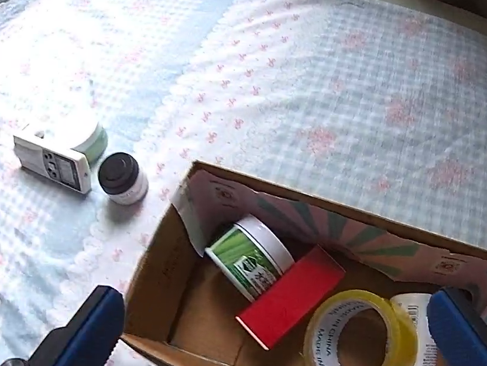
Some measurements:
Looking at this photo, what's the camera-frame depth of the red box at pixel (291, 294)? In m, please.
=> 0.320 m
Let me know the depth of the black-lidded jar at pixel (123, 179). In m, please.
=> 0.391 m
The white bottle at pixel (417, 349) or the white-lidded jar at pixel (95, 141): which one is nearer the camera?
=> the white bottle
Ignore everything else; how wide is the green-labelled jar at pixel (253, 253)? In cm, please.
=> 5.6 cm
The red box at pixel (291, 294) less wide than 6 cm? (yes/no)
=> yes
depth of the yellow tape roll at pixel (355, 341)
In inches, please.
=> 13.0 in
